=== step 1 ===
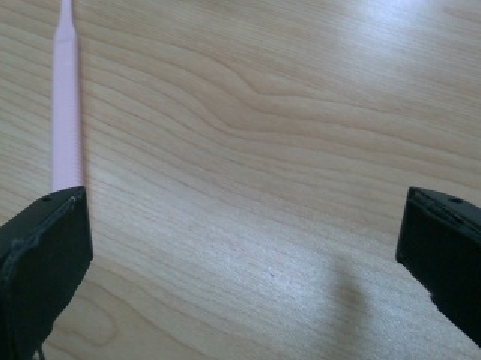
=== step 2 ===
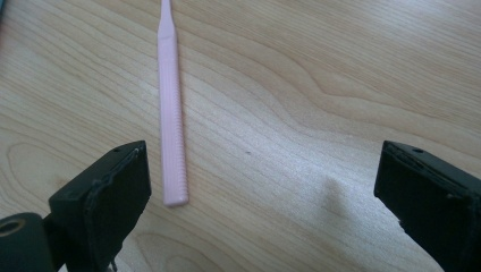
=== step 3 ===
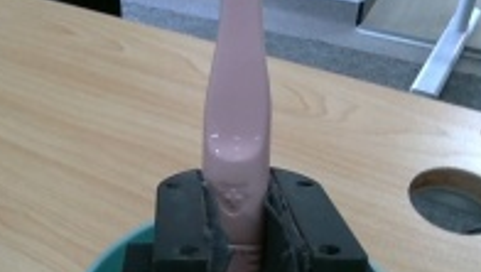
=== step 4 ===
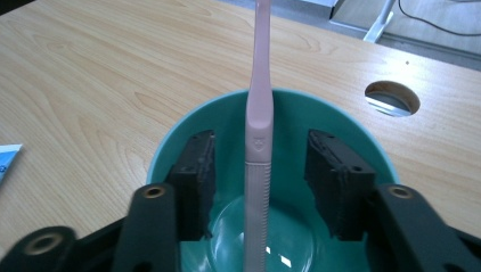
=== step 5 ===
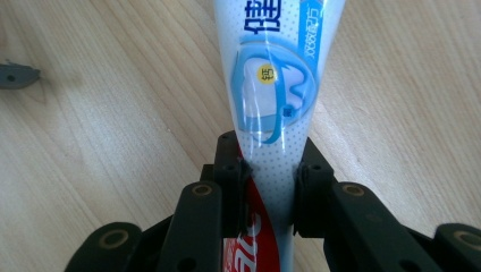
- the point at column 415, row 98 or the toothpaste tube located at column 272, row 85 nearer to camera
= toothpaste tube located at column 272, row 85
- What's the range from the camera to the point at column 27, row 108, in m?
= 0.140
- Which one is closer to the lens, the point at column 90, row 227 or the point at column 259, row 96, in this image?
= point at column 259, row 96
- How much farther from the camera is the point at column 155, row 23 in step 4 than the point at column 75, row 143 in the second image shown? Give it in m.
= 0.201
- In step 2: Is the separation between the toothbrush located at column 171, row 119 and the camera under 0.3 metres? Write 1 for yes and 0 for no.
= 1
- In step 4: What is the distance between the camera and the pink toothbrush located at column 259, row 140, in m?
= 0.087
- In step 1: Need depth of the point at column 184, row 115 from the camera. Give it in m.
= 0.150
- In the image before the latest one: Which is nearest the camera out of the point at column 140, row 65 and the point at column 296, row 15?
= point at column 140, row 65
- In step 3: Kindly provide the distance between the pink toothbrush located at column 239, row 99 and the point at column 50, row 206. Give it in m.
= 0.233
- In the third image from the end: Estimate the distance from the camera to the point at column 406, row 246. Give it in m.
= 0.272
